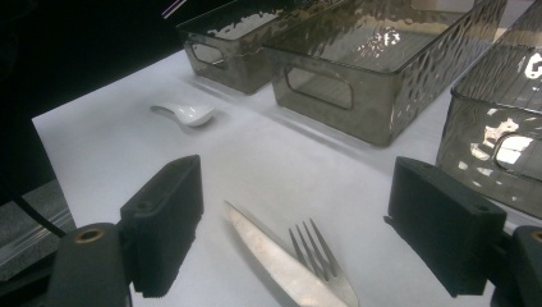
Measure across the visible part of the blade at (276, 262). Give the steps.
Actual size ≈ 1.7 cm
Edge pixels: (268, 272), (287, 252)
Size in pixels = √((287 − 268)² + (272 − 252)²) = 28 px
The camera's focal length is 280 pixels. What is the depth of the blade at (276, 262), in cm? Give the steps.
Depth = focal length × actual size / size in pixels = 280 × 1.7 / 28 = 17.0 cm
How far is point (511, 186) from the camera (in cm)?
17.8
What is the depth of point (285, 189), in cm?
24.3
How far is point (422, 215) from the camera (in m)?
0.08
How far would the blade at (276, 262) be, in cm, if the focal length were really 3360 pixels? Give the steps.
Depth = focal length × actual size / size in pixels = 3360 × 1.7 / 28 = 204.0 cm
